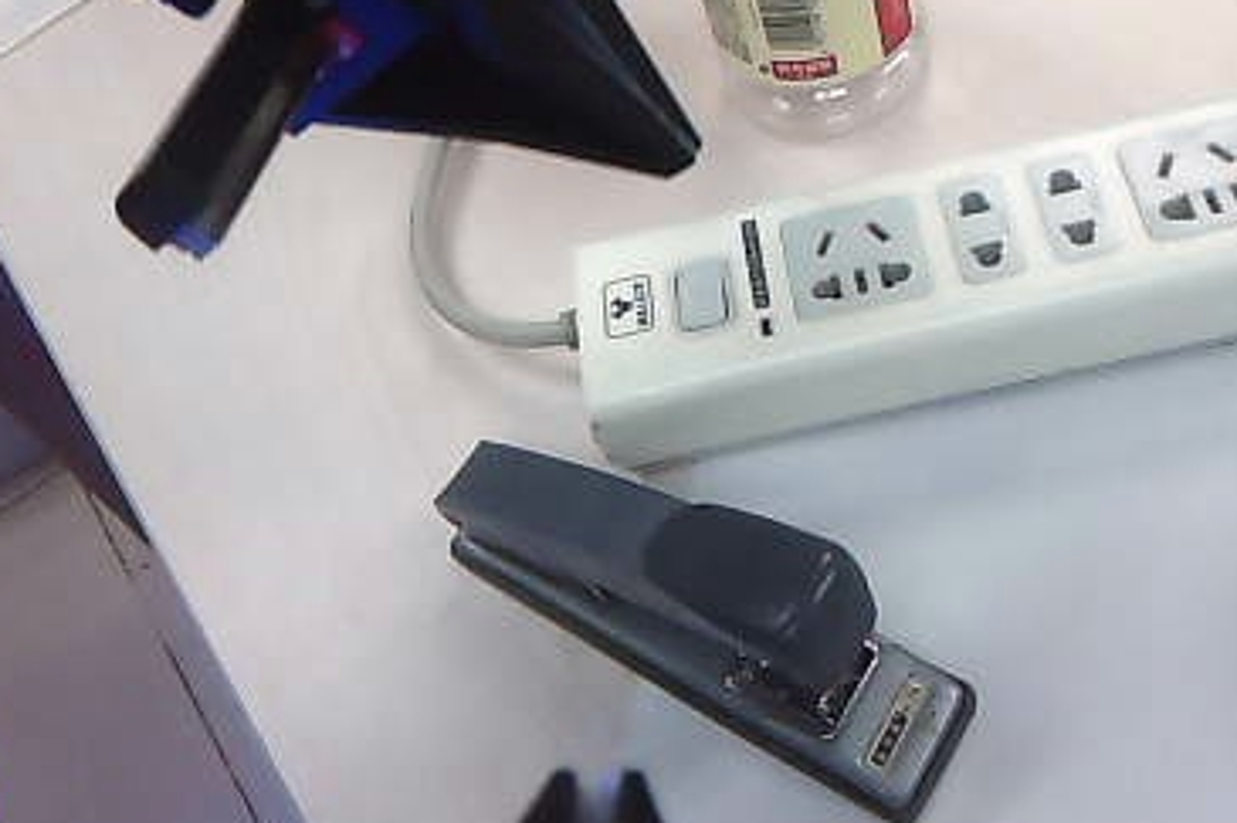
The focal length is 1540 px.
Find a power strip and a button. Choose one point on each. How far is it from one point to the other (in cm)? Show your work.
Power strip: at (1218, 221), depth ≈ 37.1 cm
Button: at (699, 282), depth ≈ 39.0 cm
Offset across the image ≈ 12.6 cm
Depth offset = 39.0 - 37.1 = 1.9 cm
Total distance = sqrt(offset across the image^2 + depth offset^2) = sqrt(12.6^2 + 1.9^2) = 12.7 cm
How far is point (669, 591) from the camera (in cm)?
32.0
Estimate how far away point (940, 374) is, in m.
0.38
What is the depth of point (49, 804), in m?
1.17
